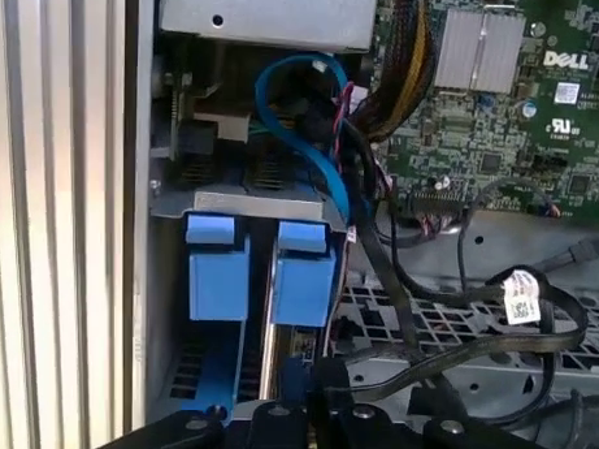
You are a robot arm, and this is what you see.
- estimated depth of point x=73, y=400: 38 centimeters
- estimated depth of point x=481, y=240: 35 centimeters
- estimated depth of point x=74, y=198: 33 centimeters
- estimated depth of point x=55, y=61: 30 centimeters
- estimated depth of point x=137, y=176: 16 centimeters
- estimated depth of point x=73, y=86: 31 centimeters
- 3D dist point x=55, y=61 to point x=74, y=198: 9 centimeters
